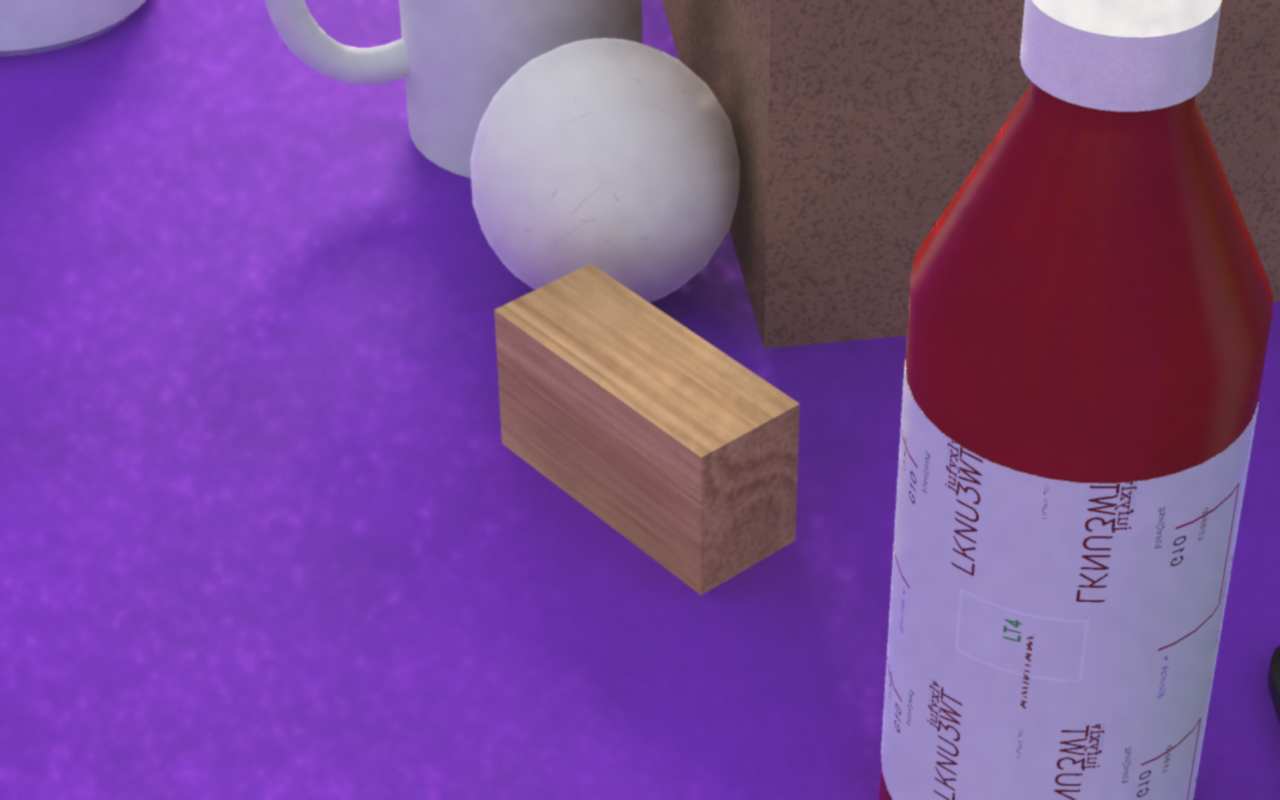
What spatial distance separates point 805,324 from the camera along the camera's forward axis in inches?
25.22

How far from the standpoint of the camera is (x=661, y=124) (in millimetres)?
616

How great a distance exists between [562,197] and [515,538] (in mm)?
84

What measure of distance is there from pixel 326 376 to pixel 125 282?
2.72 inches

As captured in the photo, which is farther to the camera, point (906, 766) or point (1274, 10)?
point (1274, 10)

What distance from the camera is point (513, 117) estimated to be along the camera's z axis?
24.52 inches

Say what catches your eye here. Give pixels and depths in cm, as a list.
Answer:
- ball [605,168]: 61.2 cm

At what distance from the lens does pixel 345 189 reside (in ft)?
2.31

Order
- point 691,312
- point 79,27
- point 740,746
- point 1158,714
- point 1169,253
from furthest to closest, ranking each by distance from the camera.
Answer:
point 79,27 → point 691,312 → point 740,746 → point 1158,714 → point 1169,253

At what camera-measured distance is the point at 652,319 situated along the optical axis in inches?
23.13

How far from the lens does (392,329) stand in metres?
0.65

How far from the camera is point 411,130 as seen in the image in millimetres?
721

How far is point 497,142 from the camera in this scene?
625mm

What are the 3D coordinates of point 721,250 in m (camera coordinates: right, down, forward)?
(0.021, -0.039, 0.678)

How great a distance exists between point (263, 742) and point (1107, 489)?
19.7 cm

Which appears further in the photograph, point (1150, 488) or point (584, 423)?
point (584, 423)

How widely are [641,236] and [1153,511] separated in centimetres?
21.2

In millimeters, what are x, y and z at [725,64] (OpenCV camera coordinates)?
(22, -85, 664)
